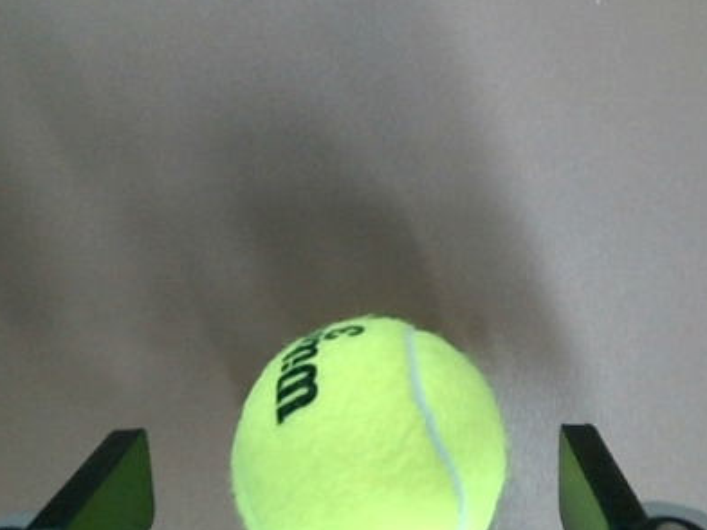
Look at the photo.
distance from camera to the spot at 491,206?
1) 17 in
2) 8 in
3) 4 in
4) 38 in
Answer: 2)
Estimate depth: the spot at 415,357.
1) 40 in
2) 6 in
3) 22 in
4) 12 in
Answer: 2)
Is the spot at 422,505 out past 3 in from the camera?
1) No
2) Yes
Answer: 2)
